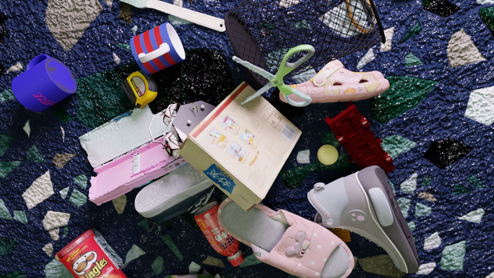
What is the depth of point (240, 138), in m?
0.598
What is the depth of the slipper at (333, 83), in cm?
64.7
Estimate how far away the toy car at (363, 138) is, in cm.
67.0
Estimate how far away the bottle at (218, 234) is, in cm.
74.0
